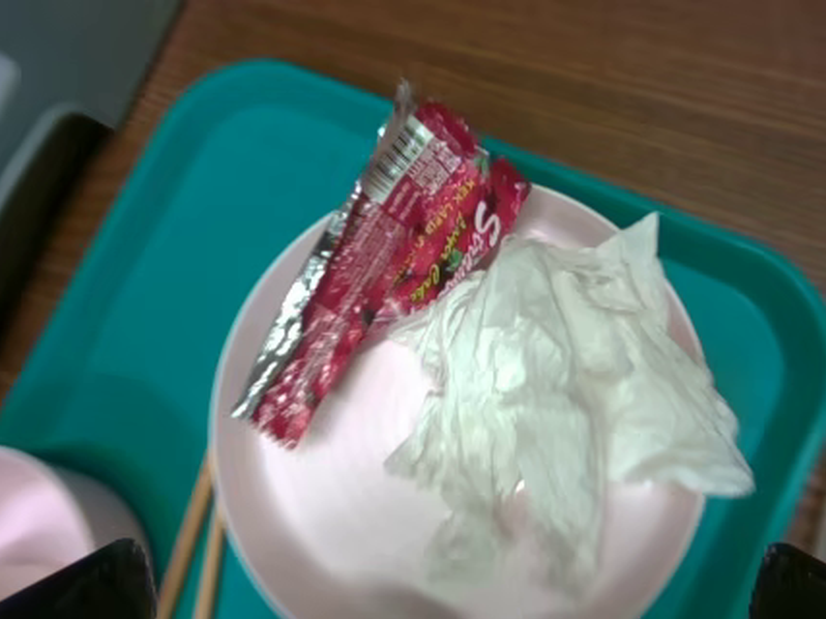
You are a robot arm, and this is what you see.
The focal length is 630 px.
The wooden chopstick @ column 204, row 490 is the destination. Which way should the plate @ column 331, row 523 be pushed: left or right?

left

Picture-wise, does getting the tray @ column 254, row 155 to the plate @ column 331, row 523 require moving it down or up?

down

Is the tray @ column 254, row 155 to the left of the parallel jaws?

Yes

